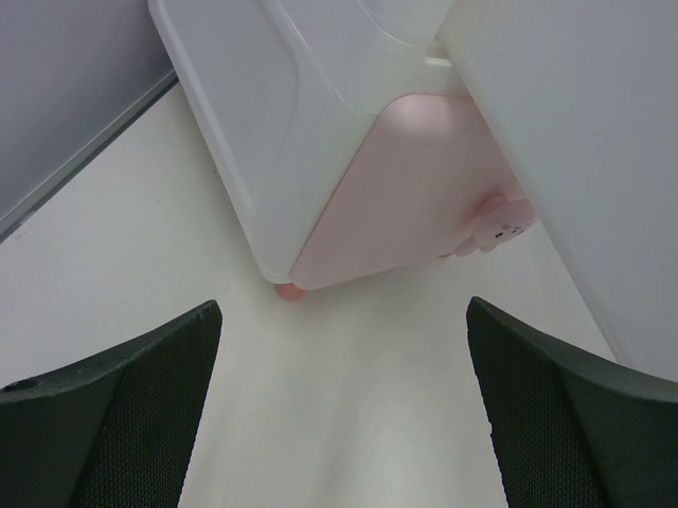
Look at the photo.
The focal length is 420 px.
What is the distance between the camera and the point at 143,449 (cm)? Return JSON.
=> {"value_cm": 10.1}
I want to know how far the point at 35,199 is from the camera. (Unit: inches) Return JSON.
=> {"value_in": 15.2}
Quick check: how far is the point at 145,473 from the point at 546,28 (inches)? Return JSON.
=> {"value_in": 7.9}
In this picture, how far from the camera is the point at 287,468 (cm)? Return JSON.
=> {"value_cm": 34.0}
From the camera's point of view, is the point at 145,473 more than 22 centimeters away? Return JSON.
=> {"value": false}
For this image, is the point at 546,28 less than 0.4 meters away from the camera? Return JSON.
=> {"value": true}
